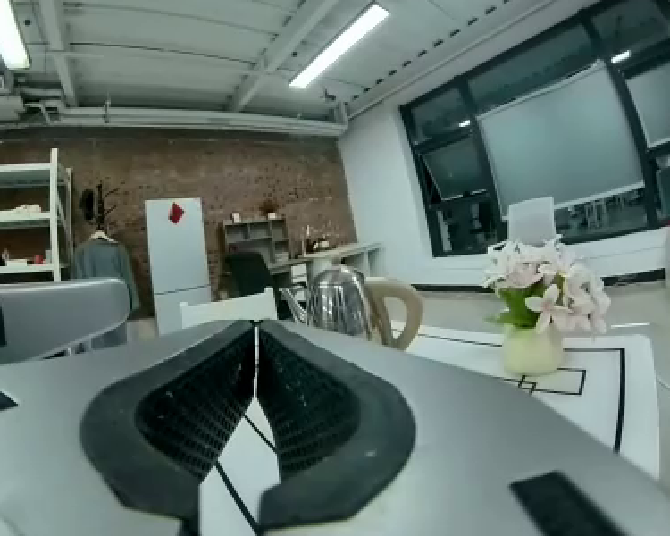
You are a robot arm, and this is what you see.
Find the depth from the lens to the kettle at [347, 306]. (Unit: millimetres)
463
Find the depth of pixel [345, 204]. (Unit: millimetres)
4216
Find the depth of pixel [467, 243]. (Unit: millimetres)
3544
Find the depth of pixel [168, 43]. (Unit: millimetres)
1471
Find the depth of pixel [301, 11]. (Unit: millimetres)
1530
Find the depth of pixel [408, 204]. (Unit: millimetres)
3594
